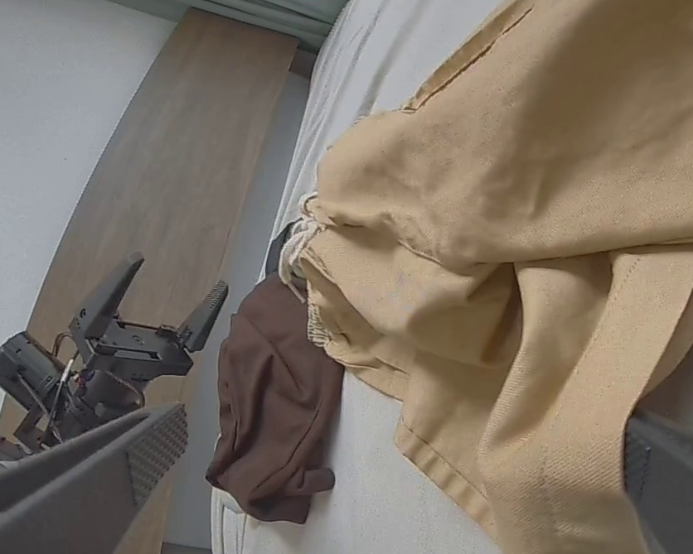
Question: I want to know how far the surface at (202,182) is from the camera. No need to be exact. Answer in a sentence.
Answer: The distance between the camera and the surface at (202,182) comes out to 1069 millimetres.

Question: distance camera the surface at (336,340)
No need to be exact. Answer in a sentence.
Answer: The distance between the camera and the surface at (336,340) comes out to 430 millimetres.

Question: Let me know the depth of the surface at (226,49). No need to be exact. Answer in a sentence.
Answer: The distance between the camera and the surface at (226,49) comes out to 1200 millimetres.

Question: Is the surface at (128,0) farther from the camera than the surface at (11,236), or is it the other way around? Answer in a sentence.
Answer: Between the surface at (128,0) and the surface at (11,236), the more distant from the lens is the surface at (128,0).

